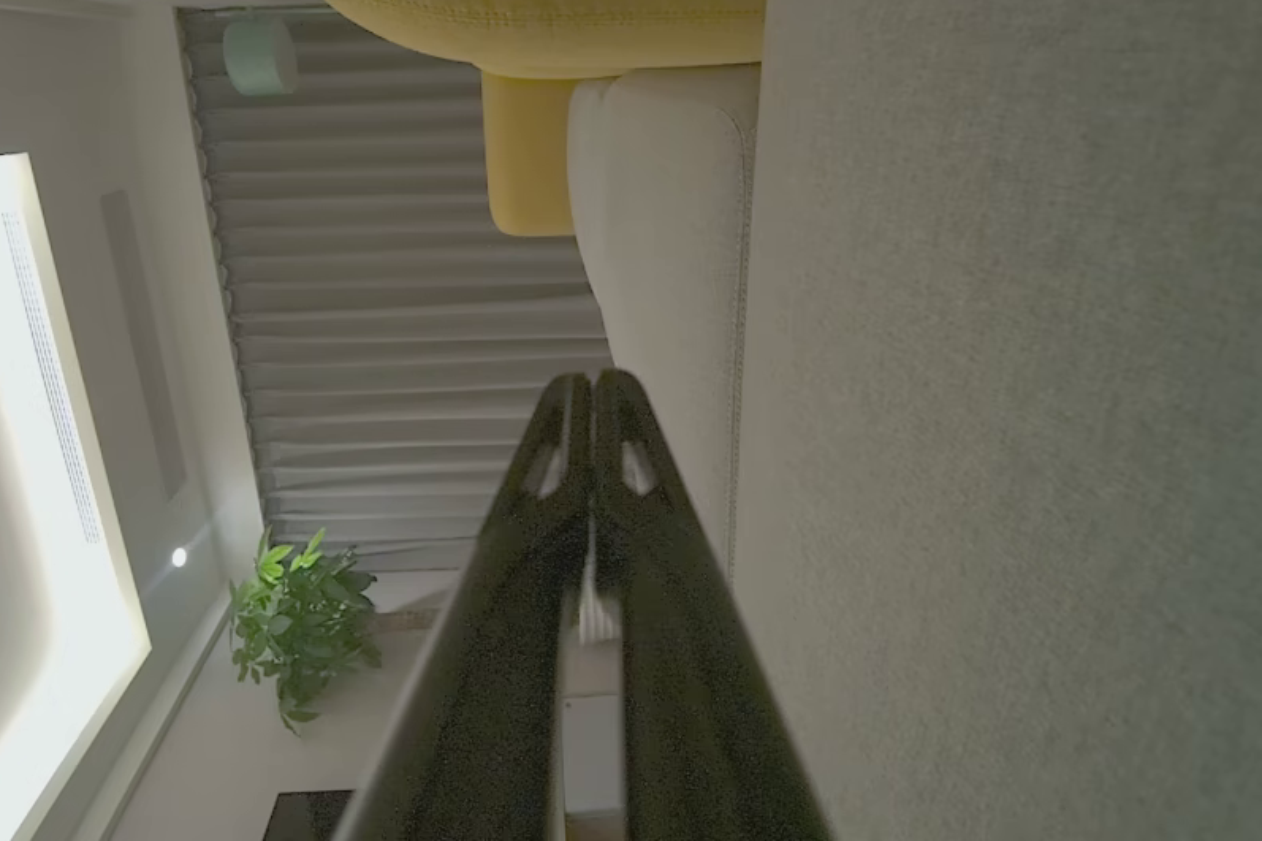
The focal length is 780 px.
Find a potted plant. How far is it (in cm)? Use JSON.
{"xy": [300, 605], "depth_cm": 357.7}
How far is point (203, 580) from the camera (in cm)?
426.9
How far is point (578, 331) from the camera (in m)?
4.146
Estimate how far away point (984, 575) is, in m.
0.200
